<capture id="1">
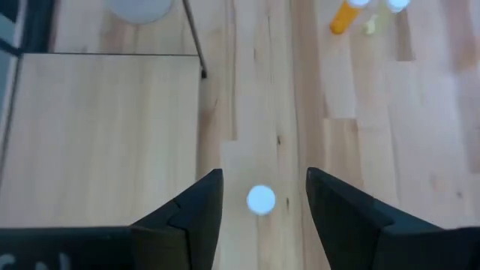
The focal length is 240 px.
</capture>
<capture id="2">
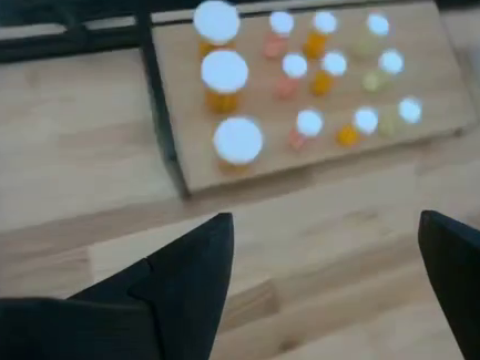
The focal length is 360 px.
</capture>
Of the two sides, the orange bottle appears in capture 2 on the right.
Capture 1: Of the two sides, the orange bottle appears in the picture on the right.
